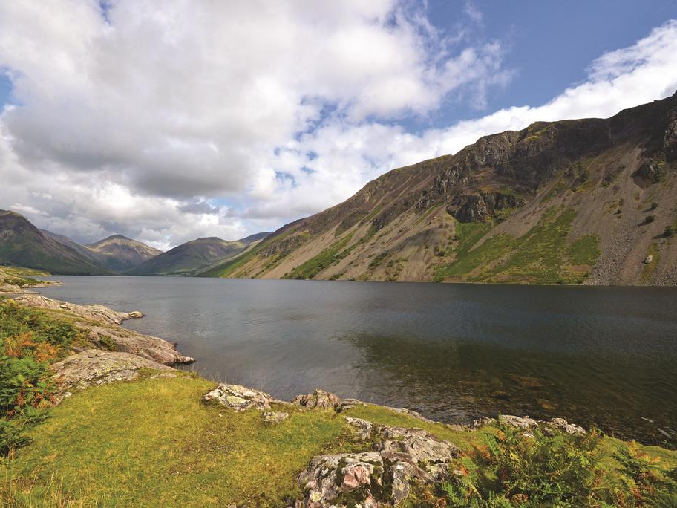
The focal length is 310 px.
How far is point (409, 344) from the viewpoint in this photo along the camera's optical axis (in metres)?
49.9

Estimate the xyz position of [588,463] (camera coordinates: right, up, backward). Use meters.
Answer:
(6.26, -5.29, -8.13)

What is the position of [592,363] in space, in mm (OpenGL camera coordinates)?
(31406, -13756, -40137)

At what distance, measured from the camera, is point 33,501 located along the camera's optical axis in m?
8.57

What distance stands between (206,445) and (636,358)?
5230 cm

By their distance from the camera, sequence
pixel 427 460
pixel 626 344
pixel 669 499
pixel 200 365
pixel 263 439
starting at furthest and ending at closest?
pixel 626 344
pixel 200 365
pixel 263 439
pixel 427 460
pixel 669 499

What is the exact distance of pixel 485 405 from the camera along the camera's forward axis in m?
29.2

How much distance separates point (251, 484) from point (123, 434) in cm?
697

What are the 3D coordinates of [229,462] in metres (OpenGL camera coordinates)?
(-4.39, -8.40, -12.33)

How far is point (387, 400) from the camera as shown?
98.3 ft

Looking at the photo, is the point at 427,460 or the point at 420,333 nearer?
the point at 427,460

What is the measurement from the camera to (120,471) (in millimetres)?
11229

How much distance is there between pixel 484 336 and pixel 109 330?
5612cm

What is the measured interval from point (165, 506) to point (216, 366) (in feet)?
108

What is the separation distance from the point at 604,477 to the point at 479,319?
6548cm

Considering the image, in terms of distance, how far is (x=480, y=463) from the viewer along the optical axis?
9.89 metres

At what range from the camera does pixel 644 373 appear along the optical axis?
1431 inches

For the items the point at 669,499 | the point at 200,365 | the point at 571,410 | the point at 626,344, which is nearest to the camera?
the point at 669,499

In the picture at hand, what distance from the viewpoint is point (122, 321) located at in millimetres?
68404

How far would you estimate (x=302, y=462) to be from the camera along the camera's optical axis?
12458 mm

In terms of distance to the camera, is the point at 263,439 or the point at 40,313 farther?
the point at 40,313

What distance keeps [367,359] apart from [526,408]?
19002mm

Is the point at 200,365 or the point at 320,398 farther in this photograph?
the point at 200,365
